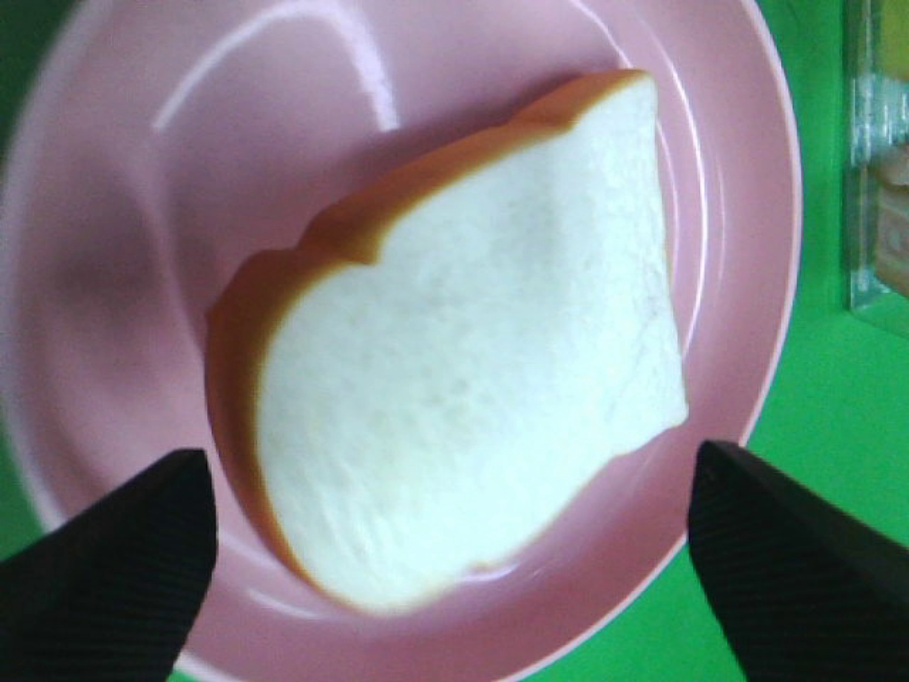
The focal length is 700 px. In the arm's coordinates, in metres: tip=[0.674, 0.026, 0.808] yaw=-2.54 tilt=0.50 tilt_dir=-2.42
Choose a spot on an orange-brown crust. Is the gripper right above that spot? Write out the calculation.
Orange-brown crust: at (345, 235)
Where the gripper would land: (387, 429)
Gap right in the picture ≈ -0.005 m
Gap up in the picture ≈ 0.039 m
Picture right, in the arm's axes = (cos(yaw), sin(yaw)) = (cos(-2.54), sin(-2.54)) = (-0.824, -0.566)
Picture up, in the arm's axes = (-sin(yaw), cos(yaw)) = (0.566, -0.824)
Move = gap right × picture right + gap up × picture up = -0.005 × (-0.824, -0.566) + 0.039 × (0.566, -0.824) = (0.026, -0.029) m
Target = tip + move = (0.674, 0.026) + (0.026, -0.029) = (0.700, -0.003) m
Distance to move = √(0.026² + (-0.029)²) = 0.039 m
Lined up (within 0.02 m)? 0.039 ≥ 0.02, so no
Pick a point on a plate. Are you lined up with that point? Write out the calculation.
Plate: at (188, 131)
Where the gripper would land: (387, 429)
Gap right in the picture ≈ -0.029 m
Gap up in the picture ≈ 0.057 m
Picture right, in the arm's axes = (cos(yaw), sin(yaw)) = (cos(-2.54), sin(-2.54)) = (-0.824, -0.566)
Picture up, in the arm's axes = (-sin(yaw), cos(yaw)) = (0.566, -0.824)
Move = gap right × picture right + gap up × picture up = -0.029 × (-0.824, -0.566) + 0.057 × (0.566, -0.824) = (0.056, -0.031) m
Target = tip + move = (0.674, 0.026) + (0.056, -0.031) = (0.730, -0.005) m
Distance to move = √(0.056² + (-0.031)²) = 0.064 m
Lined up (within 0.02 m)? 0.064 ≥ 0.02, so no
